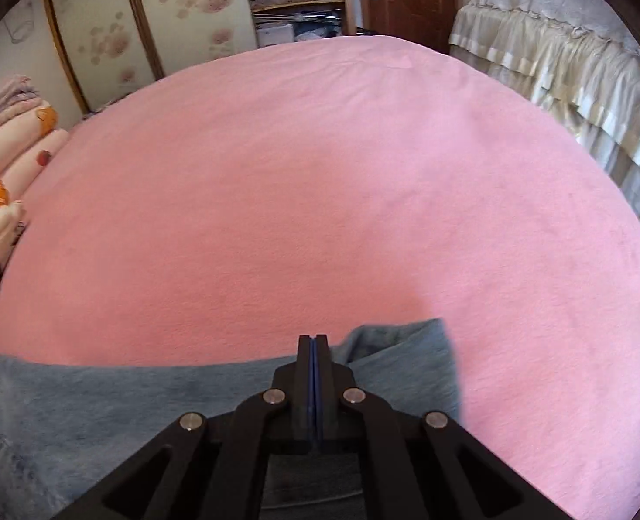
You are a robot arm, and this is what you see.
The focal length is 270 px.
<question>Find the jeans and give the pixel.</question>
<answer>(114, 403)</answer>
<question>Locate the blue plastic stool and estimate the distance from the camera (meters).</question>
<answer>no blue plastic stool in this image</answer>
